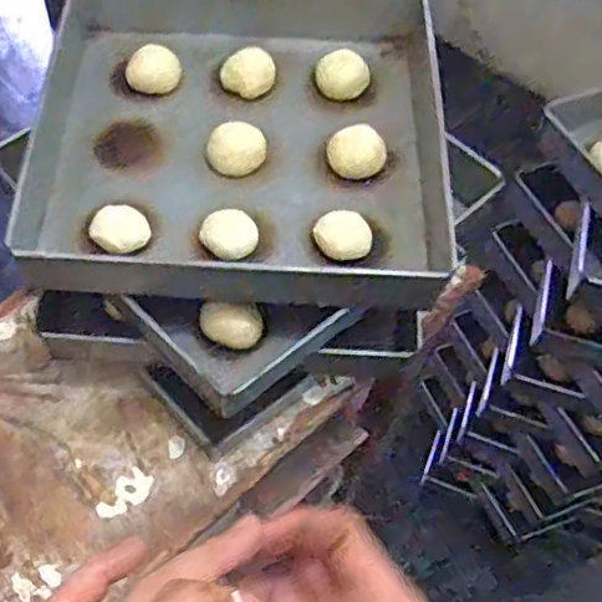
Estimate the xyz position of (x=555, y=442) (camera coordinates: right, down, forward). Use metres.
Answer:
(0.435, 0.248, 1.266)

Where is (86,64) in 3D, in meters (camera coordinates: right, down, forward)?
(-0.251, -0.272, 0.844)

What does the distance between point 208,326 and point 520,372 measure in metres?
0.672

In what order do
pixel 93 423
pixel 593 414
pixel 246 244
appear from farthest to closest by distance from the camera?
1. pixel 593 414
2. pixel 93 423
3. pixel 246 244

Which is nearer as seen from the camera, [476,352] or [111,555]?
[111,555]

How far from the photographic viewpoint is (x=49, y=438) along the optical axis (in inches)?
30.71

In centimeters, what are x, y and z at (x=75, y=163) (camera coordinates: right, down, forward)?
(-24.6, -14.8, 77.4)

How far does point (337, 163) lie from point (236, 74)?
0.536 ft

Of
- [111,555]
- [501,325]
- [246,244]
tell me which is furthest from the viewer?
[501,325]

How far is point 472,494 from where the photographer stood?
4.891 feet

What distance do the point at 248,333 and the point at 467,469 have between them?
88.9 cm

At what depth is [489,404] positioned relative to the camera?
1.324m

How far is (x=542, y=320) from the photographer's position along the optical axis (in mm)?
1158

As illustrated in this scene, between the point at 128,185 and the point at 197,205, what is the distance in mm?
77

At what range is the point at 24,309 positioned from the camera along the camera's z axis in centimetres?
87.0

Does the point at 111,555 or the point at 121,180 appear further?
the point at 121,180

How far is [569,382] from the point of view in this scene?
116.8 centimetres

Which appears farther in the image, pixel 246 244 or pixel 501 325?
pixel 501 325

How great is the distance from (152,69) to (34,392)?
0.402m

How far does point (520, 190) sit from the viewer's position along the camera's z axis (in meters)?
1.187

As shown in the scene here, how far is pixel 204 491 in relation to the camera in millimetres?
764

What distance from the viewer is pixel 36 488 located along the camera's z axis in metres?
0.742

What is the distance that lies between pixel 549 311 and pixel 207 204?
0.611m
